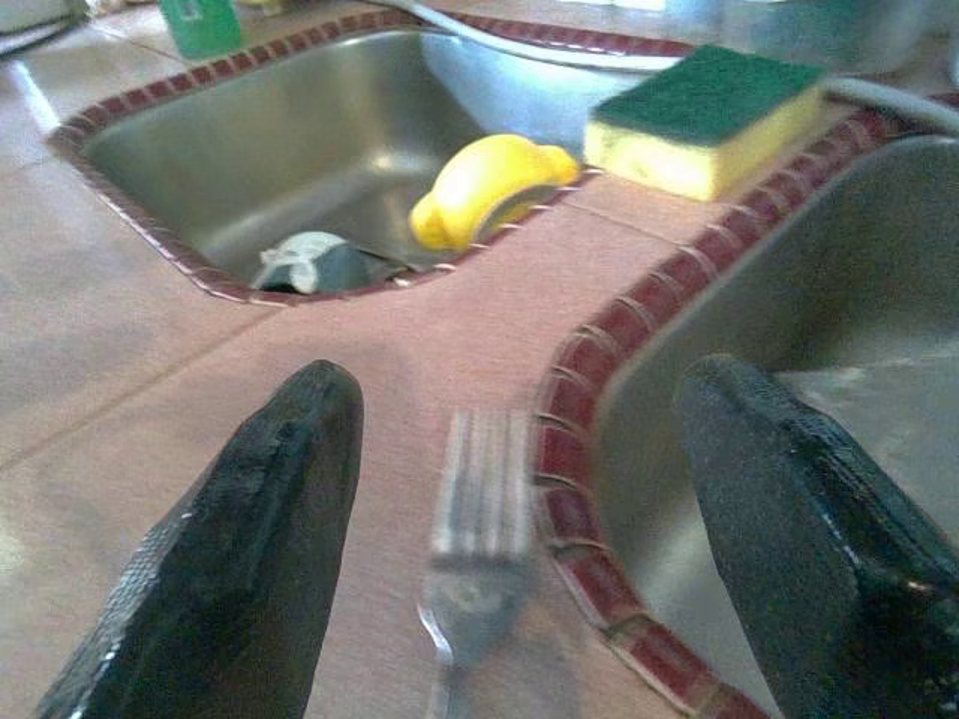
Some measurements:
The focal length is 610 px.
need width of the sponge
(Unit: centimetres) Digits only.

9.8

For this image, determine the depth of the sponge. (Unit: centimetres) Digits only.

24.8

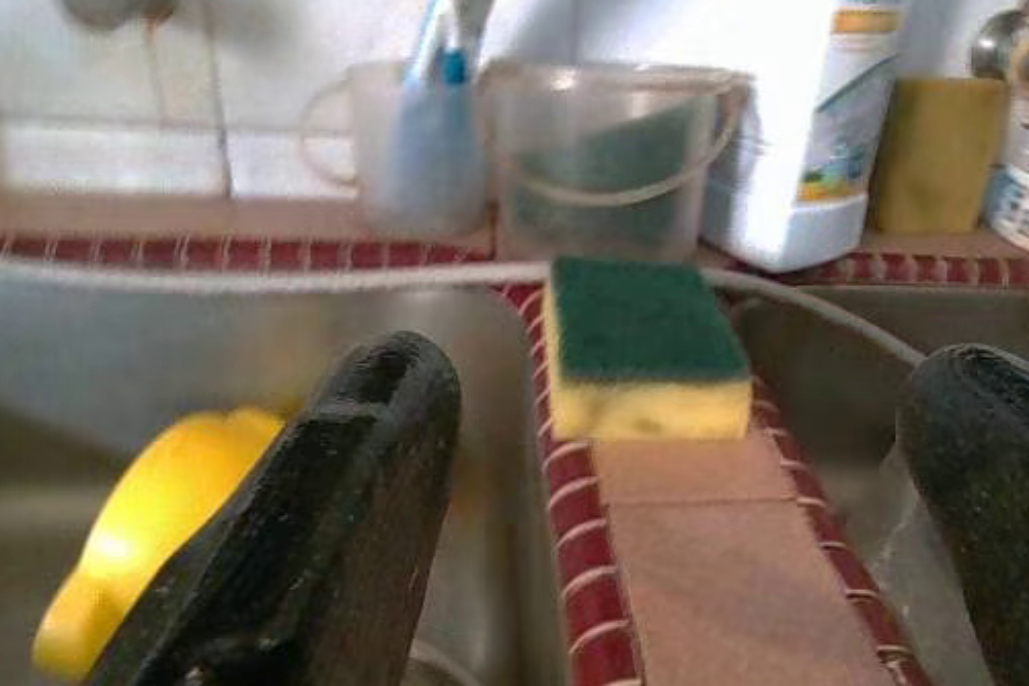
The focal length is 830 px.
need width of the green-and-yellow rectangular sponge
(Unit: centimetres) Digits only.

6.9

For this image, determine the depth of the terracotta tiled divider. (Unit: centimetres) Digits only.

20.2

